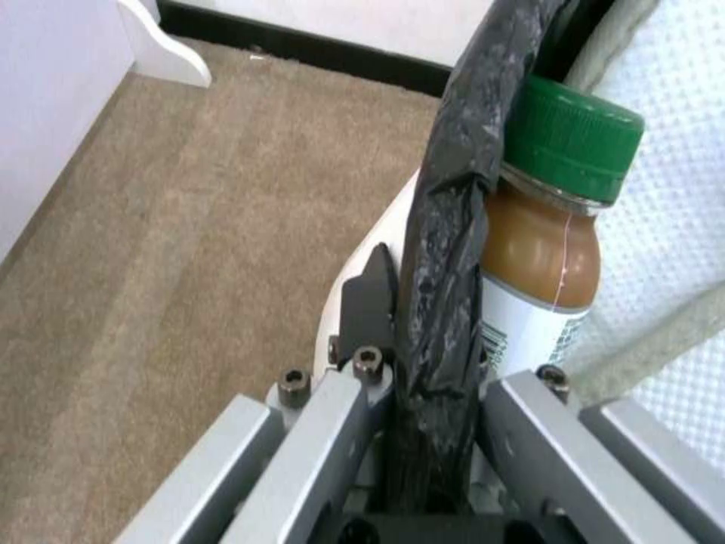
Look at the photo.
- Check if point (147,203) is closer to camera than point (574,502).
= no
- Check if point (40,225) is closer to camera than point (156,149).
= yes
- Check if point (19,81) is closer to camera than point (232,97).
= yes
- Can you tell how far point (242,174) is from the camera? (in mm) Digits only.
= 583
